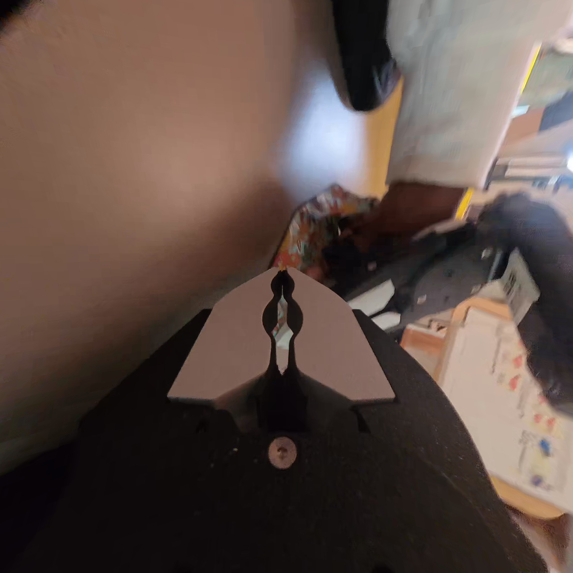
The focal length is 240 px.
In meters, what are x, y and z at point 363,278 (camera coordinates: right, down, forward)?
(0.043, -0.004, 0.135)

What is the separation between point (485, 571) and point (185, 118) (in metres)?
0.13

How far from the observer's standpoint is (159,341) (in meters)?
0.10

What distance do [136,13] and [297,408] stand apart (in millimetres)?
215

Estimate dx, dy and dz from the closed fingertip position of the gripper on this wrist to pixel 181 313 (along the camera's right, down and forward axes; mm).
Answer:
(-45, 20, -37)

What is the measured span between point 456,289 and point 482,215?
0.05m

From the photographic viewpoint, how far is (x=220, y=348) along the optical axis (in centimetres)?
7.8

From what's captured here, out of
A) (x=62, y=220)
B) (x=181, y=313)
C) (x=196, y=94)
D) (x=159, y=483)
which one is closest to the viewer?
(x=159, y=483)

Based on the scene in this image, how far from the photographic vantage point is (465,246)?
125 millimetres

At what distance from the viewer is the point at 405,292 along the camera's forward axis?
5.95 inches

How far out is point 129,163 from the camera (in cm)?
7.6

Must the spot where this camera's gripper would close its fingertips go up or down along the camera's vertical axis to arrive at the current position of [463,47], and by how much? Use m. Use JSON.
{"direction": "up", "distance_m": 0.112}

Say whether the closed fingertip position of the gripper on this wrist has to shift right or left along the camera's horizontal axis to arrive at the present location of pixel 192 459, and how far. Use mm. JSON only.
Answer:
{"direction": "left", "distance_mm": 17}

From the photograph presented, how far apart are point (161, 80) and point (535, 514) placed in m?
0.71

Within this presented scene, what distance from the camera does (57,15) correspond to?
0.182 feet

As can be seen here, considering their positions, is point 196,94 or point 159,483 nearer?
point 159,483

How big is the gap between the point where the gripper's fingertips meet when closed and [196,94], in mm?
89

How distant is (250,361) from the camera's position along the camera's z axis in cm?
7.4

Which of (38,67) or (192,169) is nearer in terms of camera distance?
(38,67)

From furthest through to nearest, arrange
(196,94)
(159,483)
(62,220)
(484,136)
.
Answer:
(484,136)
(196,94)
(62,220)
(159,483)

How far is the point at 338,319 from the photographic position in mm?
92

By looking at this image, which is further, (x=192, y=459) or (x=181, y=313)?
(x=181, y=313)

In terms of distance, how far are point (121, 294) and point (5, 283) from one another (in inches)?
1.07

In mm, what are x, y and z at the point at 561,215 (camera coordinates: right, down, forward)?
(141, -36, 124)

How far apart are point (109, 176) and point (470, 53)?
175mm

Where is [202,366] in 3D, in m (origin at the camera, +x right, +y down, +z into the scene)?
(-0.025, 0.024, 0.072)

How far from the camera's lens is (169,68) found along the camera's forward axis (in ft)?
0.25
